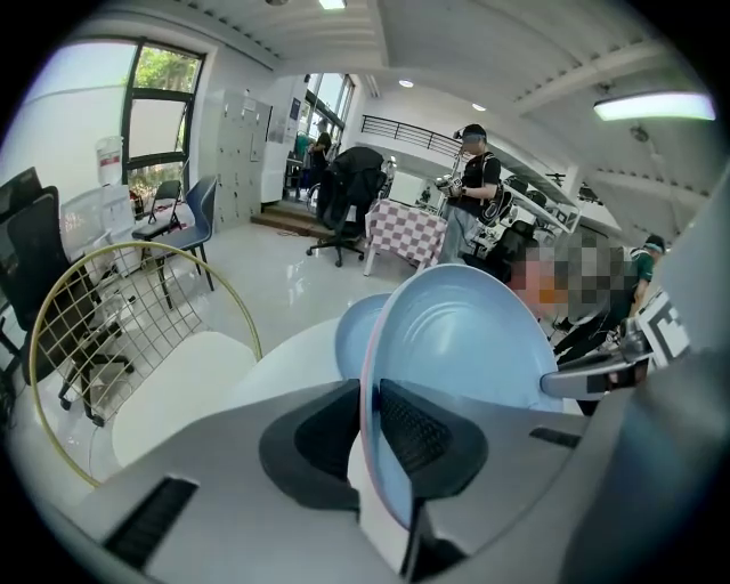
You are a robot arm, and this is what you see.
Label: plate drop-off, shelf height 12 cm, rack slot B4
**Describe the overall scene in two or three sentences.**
A gripper holds a plate in a bright room with a glossy pale floor and white walls. Several chairs and a cloth-covered table stand around the room, and a few people are in the background. Windows on the left let in daylight, and lights are on in the ceiling.

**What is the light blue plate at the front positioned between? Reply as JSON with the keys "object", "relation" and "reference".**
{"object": "light blue plate", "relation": "between", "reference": "black gripper pads"}

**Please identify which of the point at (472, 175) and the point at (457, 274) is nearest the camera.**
The point at (457, 274), I think.

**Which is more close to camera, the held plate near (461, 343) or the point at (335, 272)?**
The nearer one is the held plate near (461, 343).

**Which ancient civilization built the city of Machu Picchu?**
The Inca civilization built Machu Picchu.

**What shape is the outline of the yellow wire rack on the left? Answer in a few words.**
Round, like a circle

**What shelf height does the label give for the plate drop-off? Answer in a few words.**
12 cm

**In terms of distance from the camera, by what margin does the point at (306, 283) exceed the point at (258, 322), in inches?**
The point at (306, 283) is farther by 16.7 inches.

